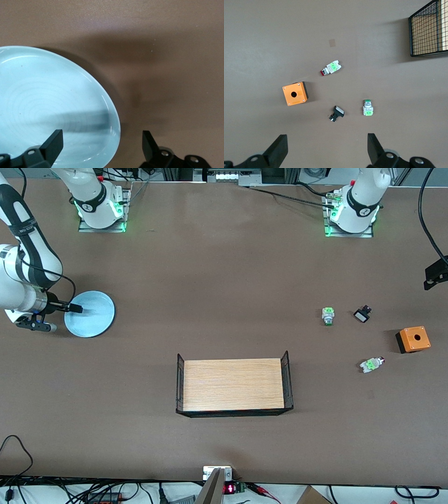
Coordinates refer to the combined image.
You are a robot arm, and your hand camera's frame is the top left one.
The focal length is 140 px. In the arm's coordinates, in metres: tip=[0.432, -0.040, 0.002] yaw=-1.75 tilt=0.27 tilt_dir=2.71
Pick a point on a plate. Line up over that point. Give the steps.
Plate: pixel (52, 105)
Spot straight below the gripper: (104, 131)
Gap right in the image ≈ -0.059 m
Gap up in the image ≈ 0.036 m
Image right, in the arm's axes = (cos(yaw), sin(yaw)) = (cos(-1.75), sin(-1.75)) = (-0.178, -0.984)
Image up, in the arm's axes = (-sin(yaw), cos(yaw)) = (0.984, -0.178)
Move = gap right * image right + gap up * image up = -0.059 * (-0.178, -0.984) + 0.036 * (0.984, -0.178) = (0.046, 0.052) m
Goal = tip + move = (0.432, -0.040) + (0.046, 0.052) = (0.478, 0.012) m
Distance to move = sqrt(0.046^2 + 0.052^2) = 0.069 m
Lined up already (within 0.02 m)? 0.069 >= 0.02, so no
